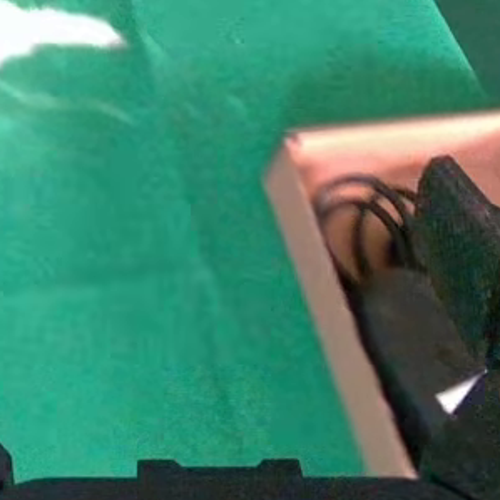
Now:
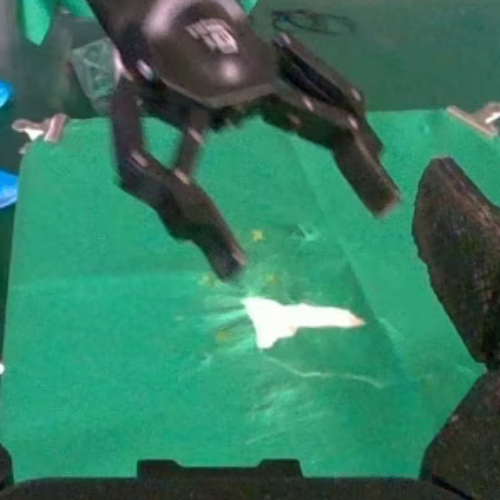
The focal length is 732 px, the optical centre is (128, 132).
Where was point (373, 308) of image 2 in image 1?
[141, 25]
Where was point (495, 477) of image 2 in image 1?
on the gripper
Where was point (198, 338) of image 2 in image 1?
out of view
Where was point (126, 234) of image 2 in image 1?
out of view
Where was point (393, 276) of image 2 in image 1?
out of view
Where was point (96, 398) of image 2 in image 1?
out of view
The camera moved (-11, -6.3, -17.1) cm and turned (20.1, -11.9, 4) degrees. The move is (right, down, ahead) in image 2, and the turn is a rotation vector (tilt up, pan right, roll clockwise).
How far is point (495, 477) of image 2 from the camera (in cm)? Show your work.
In image 1: it moves with the camera, so can't triangulate
Estimated depth ~ 7.0 cm
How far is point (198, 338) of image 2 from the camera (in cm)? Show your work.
In image 1: out of view, so can't triangulate
Estimated depth ~ 64.8 cm
